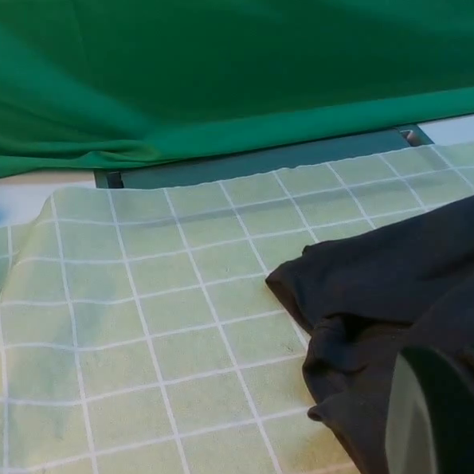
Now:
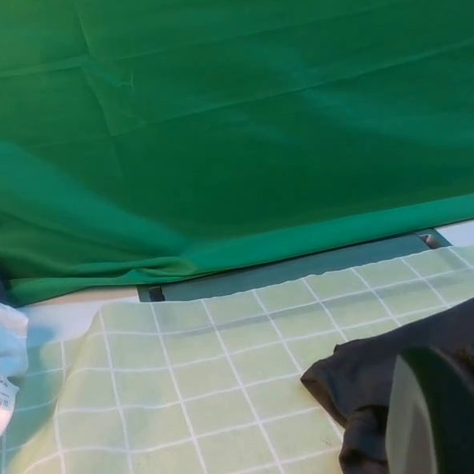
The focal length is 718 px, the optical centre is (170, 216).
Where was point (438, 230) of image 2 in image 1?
[421, 126]
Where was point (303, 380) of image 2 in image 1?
[267, 281]
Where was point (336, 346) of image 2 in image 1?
[305, 247]
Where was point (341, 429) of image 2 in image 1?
[305, 336]
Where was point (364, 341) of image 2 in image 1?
[335, 243]
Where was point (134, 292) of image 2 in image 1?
[90, 177]
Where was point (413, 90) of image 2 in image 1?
out of view
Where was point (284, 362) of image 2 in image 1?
[248, 261]
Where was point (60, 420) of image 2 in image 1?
[2, 312]
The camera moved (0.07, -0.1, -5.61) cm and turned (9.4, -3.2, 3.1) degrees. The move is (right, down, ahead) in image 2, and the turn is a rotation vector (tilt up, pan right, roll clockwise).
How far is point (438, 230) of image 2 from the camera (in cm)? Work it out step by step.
Match in image 1: (421, 126)
Lens distortion: small
With the camera's turn undone = (421, 126) rotated by (-9.4, 3.2, -3.1) degrees = (462, 229)
Parallax in x = 462 - 438 = 24 px
Pixels from centre = 462 - 170 = 292 px
Depth = (focal length * move right - pixels from centre * move ahead) / parallax = (718 * 0.07 - 292 * (-5.61)) / 24 = (50.26 - (-1638.12)) / 24 = 1688.38 / 24 = 70.3 cm
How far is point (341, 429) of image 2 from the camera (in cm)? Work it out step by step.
Match in image 1: (305, 336)
Lens distortion: small
With the camera's turn undone = (305, 336) rotated by (-9.4, 3.2, -3.1) degrees = (364, 455)
Parallax in y = 455 - 429 = 26 px
Pixels from centre = 455 - 216 = 239 px
Depth = (focal length * move down - pixels from centre * move ahead) / parallax = (718 * (-0.1) - 239 * (-5.61)) / 26 = (-71.8 - (-1340.79)) / 26 = 1268.99 / 26 = 48.8 cm
